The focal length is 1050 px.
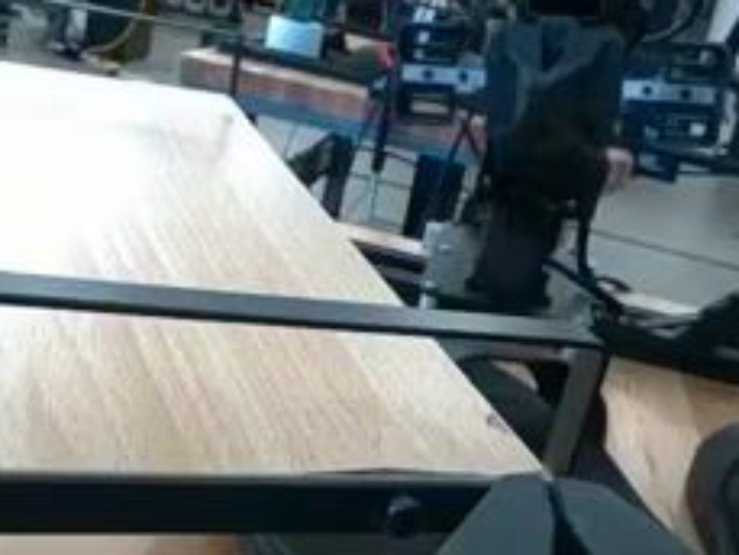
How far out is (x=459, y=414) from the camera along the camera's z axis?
236mm

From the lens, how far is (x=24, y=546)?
1.309ft

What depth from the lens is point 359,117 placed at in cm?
190.3

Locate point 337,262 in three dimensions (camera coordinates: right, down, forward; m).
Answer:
(-0.009, -0.004, 0.339)

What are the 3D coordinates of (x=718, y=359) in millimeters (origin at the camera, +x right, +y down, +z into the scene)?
(252, 59, 734)

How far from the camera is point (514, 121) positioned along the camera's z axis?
2.183 ft

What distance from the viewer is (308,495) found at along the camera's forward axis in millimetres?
198

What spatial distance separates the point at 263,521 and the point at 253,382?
0.122 feet

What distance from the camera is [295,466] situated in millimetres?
202

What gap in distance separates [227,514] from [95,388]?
0.038m

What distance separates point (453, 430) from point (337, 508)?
0.036 meters

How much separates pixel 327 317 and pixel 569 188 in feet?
1.746

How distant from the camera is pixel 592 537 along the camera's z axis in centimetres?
8.6

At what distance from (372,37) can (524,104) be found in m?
1.540

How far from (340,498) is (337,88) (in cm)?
175.4

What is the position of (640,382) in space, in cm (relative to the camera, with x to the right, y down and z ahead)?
(18.7, 7.2, 70.3)

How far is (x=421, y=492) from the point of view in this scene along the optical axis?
203mm

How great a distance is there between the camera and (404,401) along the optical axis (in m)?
0.233
